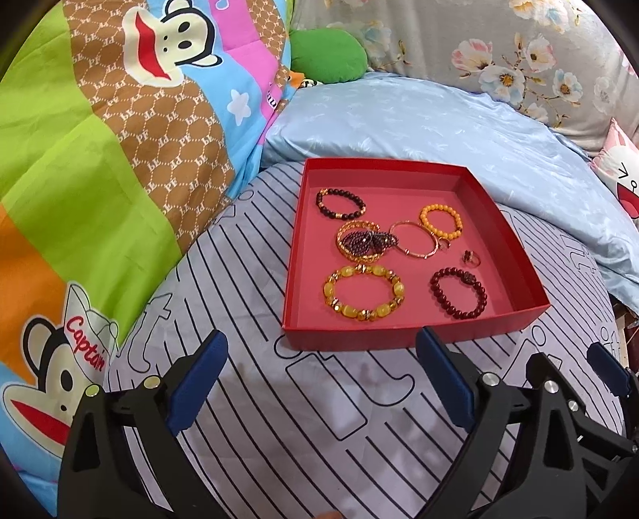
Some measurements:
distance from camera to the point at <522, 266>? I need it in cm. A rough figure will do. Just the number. 19
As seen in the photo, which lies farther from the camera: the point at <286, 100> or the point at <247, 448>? point at <286, 100>
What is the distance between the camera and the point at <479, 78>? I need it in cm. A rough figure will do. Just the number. 66
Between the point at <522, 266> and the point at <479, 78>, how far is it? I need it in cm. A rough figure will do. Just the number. 101
